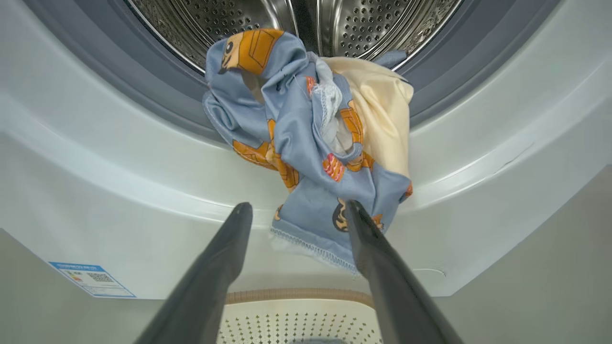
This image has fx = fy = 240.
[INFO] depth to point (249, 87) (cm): 16.4
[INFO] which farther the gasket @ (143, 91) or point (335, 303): point (335, 303)
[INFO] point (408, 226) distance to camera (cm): 25.3
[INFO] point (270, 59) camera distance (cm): 16.6
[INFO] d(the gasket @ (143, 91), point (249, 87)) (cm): 8.8
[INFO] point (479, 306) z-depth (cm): 39.8
